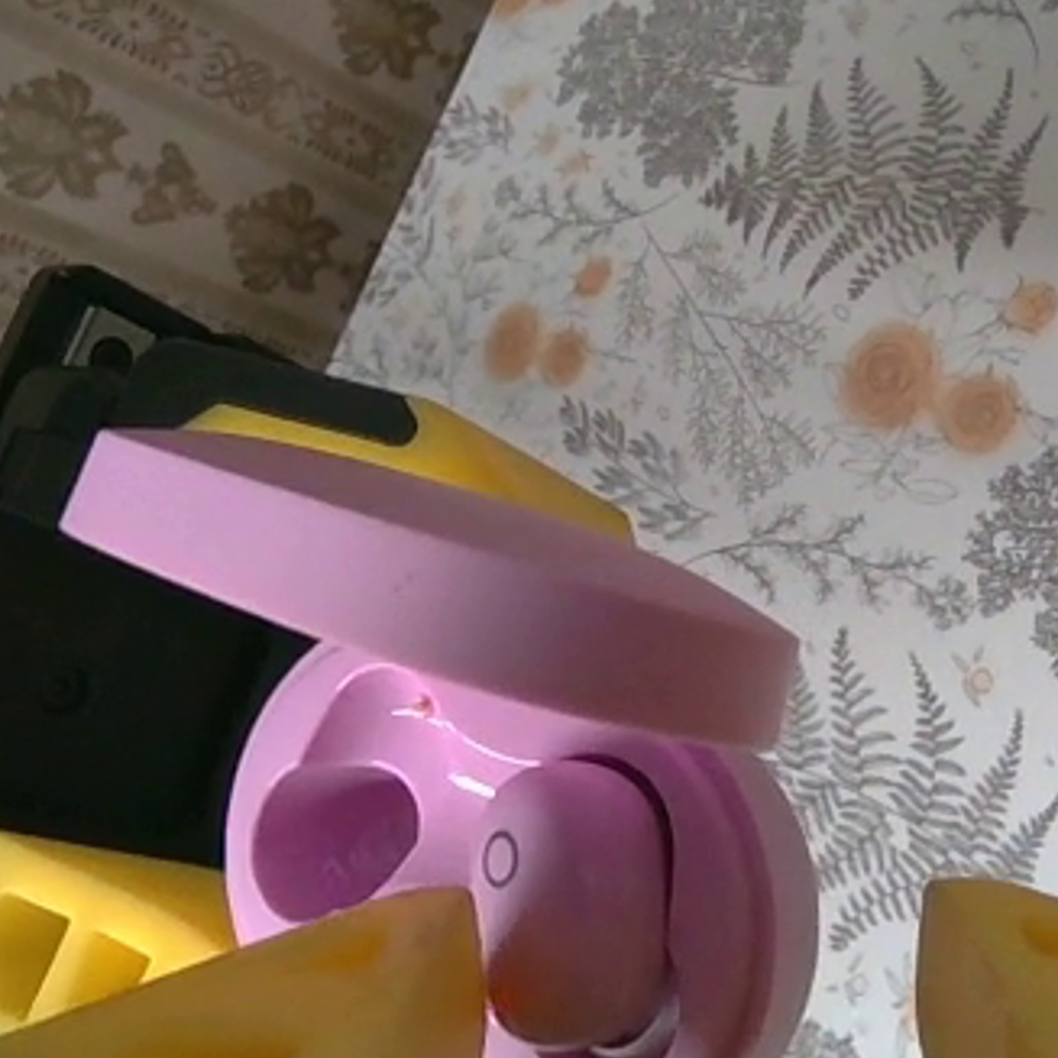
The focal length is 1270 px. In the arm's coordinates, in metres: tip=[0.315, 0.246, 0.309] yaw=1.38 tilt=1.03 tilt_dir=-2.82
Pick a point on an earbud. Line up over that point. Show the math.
Earbud: at (571, 846)
Spot straight below the gripper: (710, 940)
Offset right in the picture: about -0.006 m
Offset up in the picture: about 0.006 m
Picture right, in the arm's axes = (cos(yaw), sin(yaw)) = (cos(1.38), sin(1.38)) = (0.190, 0.982)
Picture up, in the arm's axes = (-sin(yaw), cos(yaw)) = (-0.982, 0.190)
Move = offset right * picture right + offset up * picture up = -0.006 * (0.190, 0.982) + 0.006 * (-0.982, 0.190) = (-0.007, -0.005) m
Goal = tip + move = (0.315, 0.246) + (-0.007, -0.005) = (0.308, 0.241) m
Length of the move = sqrt((-0.007)^2 + (-0.005)^2) = 0.009 m
Lined up before the move (within 0.02 m)? 0.009 < 0.02, so yes
